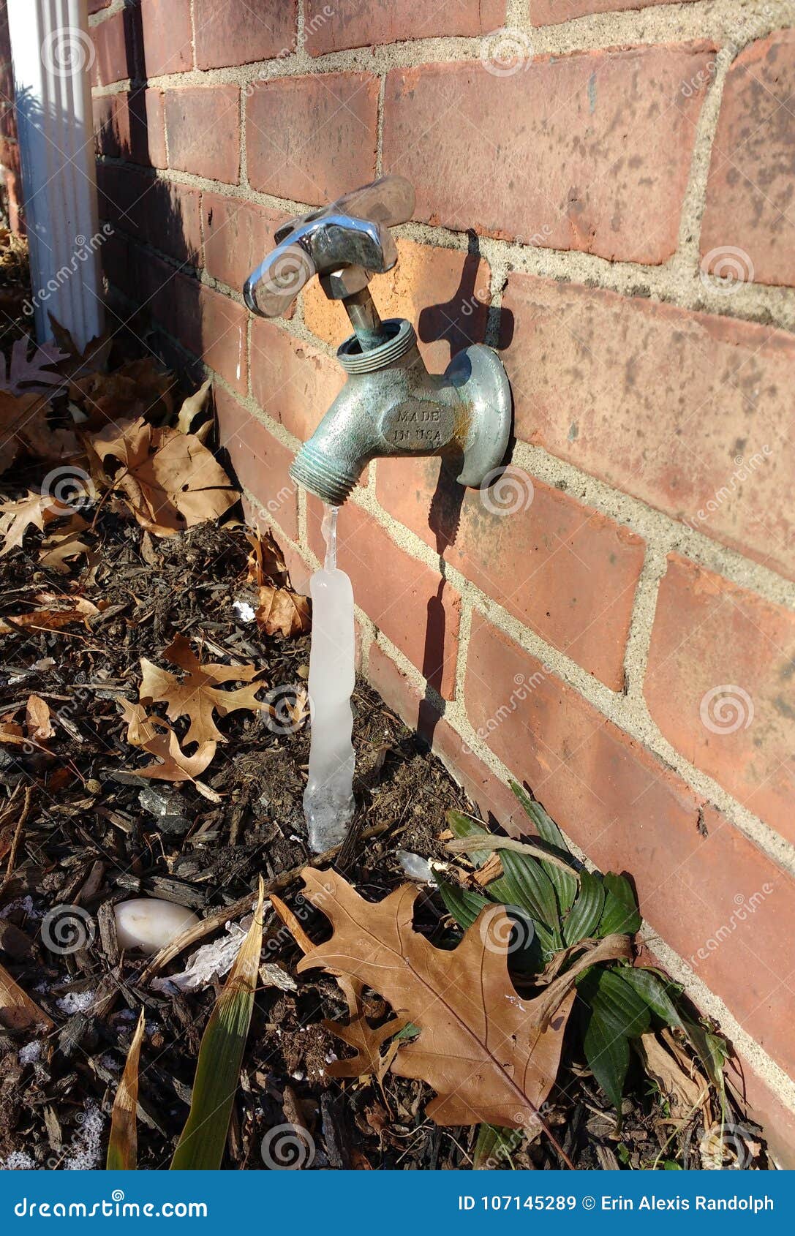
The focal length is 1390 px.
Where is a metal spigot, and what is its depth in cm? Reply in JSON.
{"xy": [381, 354], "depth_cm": 67.5}
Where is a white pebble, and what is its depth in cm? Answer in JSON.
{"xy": [151, 924], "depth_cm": 72.3}
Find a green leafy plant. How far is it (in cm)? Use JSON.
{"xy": [569, 942], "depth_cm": 68.5}
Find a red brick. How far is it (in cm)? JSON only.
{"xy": [554, 146], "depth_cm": 63.4}
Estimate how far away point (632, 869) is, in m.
0.671
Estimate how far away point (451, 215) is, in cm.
71.9
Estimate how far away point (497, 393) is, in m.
0.699
